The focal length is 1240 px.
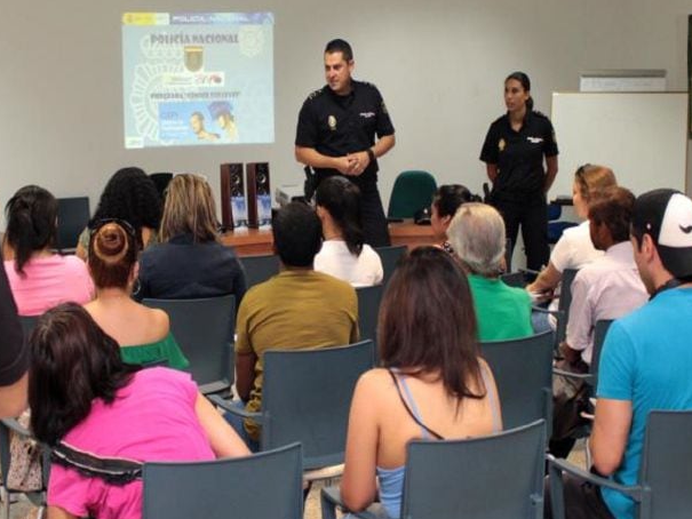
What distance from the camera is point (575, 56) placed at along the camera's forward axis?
482 inches

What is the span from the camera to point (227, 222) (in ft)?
27.3

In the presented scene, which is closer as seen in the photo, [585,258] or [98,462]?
[98,462]

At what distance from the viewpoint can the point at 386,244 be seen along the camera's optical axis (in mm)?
7709

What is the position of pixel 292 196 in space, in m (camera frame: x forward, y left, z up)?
(9.75, 0.42, 0.50)

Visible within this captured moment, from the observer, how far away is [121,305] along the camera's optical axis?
400 centimetres

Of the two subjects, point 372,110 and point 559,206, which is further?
point 559,206

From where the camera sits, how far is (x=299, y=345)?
4222 millimetres

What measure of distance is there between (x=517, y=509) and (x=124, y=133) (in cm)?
794

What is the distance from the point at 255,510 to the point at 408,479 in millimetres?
369

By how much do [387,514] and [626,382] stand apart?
0.70 metres

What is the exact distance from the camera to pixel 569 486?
3.43 meters

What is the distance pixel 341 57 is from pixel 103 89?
3.53m

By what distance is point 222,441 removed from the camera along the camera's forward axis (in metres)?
3.05

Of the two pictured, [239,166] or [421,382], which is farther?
[239,166]

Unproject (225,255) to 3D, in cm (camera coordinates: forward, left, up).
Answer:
(501, 49, 2)

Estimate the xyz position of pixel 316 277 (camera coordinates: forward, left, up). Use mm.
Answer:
(4324, 104, -62)

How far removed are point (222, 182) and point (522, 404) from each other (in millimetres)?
4413

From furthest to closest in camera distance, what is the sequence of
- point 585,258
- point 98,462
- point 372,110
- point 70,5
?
1. point 70,5
2. point 372,110
3. point 585,258
4. point 98,462

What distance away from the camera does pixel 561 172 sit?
1136 centimetres

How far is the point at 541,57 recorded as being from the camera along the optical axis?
475 inches

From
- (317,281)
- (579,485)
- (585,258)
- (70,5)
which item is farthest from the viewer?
(70,5)

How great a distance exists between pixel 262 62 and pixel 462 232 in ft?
23.0
